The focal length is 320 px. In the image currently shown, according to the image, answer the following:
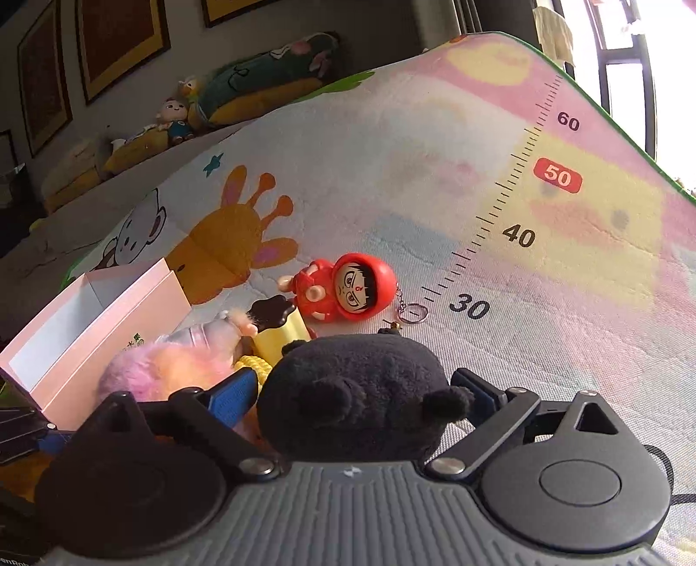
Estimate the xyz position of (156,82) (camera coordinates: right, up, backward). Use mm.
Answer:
(-870, 948, -1020)

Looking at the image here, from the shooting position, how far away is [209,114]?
912 millimetres

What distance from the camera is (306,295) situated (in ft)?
0.776

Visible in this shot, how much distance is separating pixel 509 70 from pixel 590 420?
1.290ft

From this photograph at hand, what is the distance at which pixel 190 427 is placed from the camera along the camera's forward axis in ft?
0.226

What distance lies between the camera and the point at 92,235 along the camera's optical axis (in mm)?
1257

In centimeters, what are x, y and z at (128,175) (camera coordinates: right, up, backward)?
(-97.4, 52.3, -110.1)

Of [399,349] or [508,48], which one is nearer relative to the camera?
[399,349]

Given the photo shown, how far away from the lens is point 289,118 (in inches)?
15.25

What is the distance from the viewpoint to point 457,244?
27.5 cm

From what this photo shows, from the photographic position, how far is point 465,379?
0.400 ft

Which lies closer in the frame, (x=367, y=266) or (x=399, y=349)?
(x=399, y=349)

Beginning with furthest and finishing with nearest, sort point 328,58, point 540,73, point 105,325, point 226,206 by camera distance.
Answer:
point 328,58 → point 226,206 → point 540,73 → point 105,325

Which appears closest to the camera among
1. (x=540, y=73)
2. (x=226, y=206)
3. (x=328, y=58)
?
(x=540, y=73)

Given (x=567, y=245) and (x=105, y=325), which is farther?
(x=567, y=245)

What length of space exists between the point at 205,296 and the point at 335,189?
7.92 inches

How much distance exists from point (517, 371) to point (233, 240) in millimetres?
349

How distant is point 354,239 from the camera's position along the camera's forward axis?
1.039 ft

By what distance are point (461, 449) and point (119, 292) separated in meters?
0.421

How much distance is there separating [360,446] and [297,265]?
25.4 centimetres

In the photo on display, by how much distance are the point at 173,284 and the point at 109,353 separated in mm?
105

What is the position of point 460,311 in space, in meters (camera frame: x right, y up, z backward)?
(0.084, -0.012, -0.240)

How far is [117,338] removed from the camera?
0.219 m
